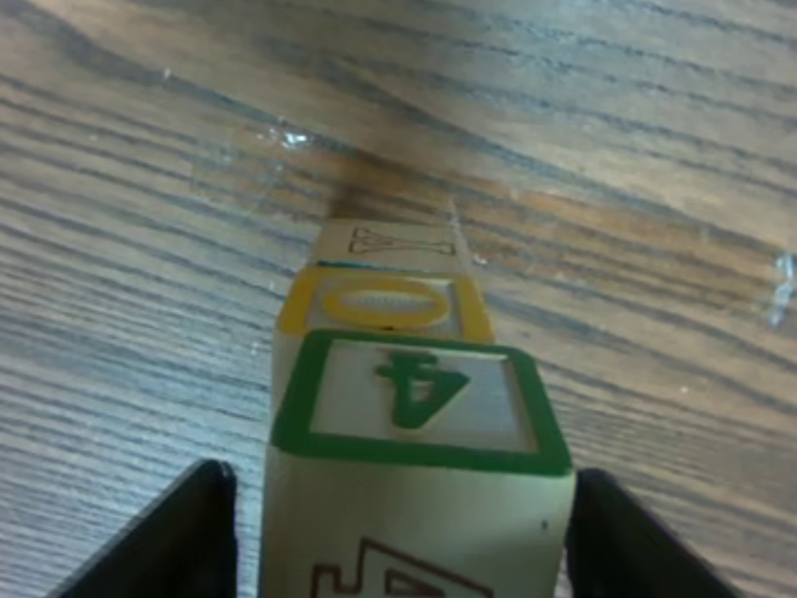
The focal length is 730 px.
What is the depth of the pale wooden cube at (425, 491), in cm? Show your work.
True size ~ 3.1 cm
Opposite edges: (267, 484), (573, 499)
Size in pixels = sqrt((573 - 267)**2 + (499 - 484)**2) = 306 px
Depth = focal length * true size / size in pixels = 730 * 3.1 / 306 = 7.4 cm
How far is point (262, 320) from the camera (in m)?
0.158
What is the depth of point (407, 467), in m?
0.071
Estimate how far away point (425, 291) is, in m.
0.116
